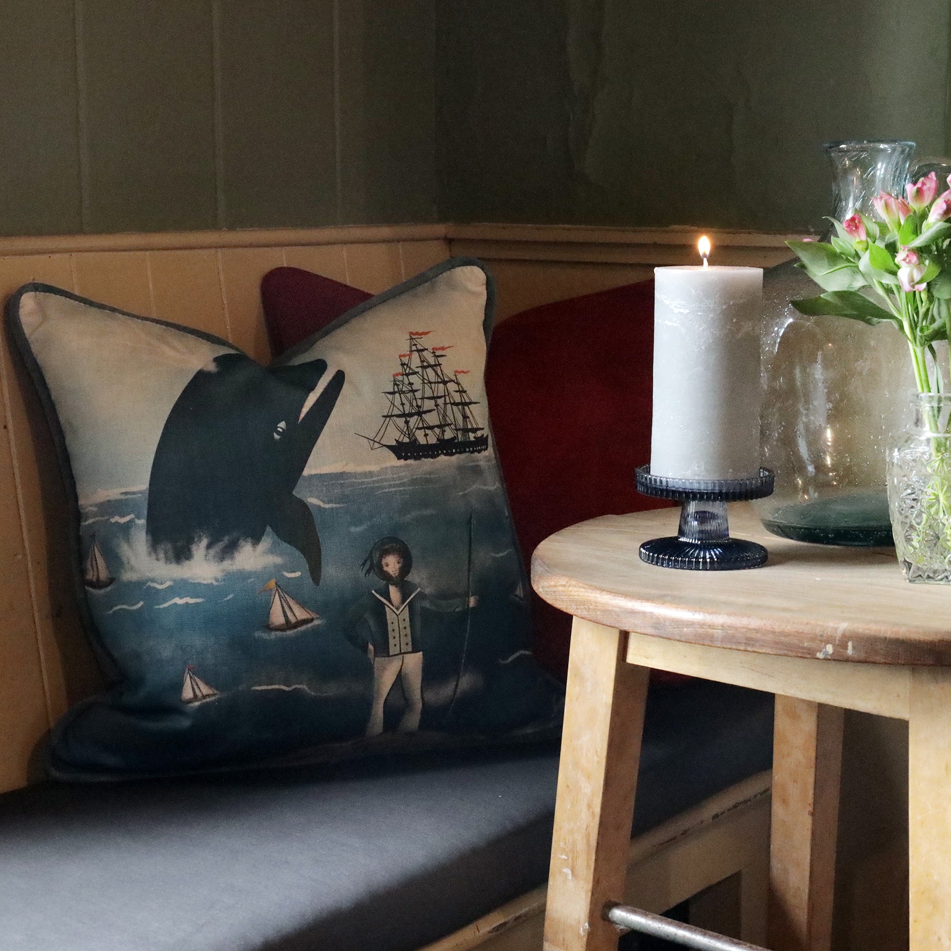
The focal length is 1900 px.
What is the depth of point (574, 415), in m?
1.667
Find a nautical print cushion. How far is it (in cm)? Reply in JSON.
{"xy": [285, 533], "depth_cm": 149.3}
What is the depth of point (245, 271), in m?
1.819
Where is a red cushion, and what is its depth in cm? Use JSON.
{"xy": [537, 407], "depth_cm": 167.4}
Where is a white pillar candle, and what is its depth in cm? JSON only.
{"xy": [705, 373], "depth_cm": 128.8}
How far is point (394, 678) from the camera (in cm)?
149.9
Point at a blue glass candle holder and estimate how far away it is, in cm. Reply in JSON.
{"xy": [703, 522], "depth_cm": 133.4}
